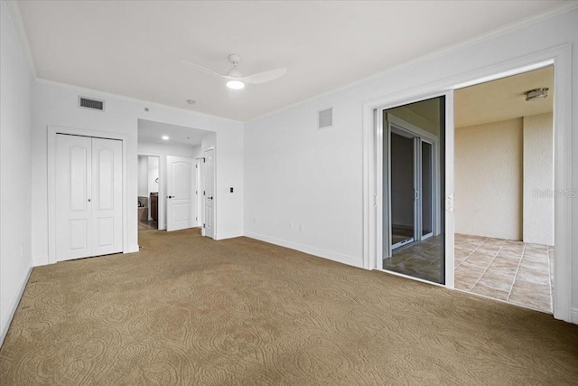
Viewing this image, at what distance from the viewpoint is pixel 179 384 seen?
1654mm

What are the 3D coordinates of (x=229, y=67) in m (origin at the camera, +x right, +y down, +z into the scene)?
(-0.83, -1.77, 3.62)

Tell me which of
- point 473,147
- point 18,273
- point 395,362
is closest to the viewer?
point 395,362

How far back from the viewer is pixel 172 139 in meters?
7.17

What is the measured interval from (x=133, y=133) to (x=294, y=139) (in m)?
3.15

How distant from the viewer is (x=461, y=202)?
672cm

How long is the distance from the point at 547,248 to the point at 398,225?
3460 mm

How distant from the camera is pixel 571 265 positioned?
239cm

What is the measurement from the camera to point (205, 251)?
16.6 feet

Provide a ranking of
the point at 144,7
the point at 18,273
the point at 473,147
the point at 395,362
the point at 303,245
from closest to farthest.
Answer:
the point at 395,362, the point at 144,7, the point at 18,273, the point at 303,245, the point at 473,147

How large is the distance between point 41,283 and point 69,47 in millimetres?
3001

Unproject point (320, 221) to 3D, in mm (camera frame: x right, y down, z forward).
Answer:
(576, 535, 4754)

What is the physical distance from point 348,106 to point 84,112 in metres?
4.55

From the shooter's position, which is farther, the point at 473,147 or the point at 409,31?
the point at 473,147

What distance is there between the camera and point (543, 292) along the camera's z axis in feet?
10.1

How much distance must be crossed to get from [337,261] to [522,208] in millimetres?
4810

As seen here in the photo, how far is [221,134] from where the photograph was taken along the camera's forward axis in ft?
20.4

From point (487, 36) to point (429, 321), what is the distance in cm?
307

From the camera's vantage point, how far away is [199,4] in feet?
7.84

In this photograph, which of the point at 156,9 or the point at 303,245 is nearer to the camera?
the point at 156,9

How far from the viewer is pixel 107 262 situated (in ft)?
14.1

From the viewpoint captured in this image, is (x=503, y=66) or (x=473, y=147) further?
(x=473, y=147)

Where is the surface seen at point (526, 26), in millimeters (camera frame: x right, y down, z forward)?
(2409, -1682, 2602)
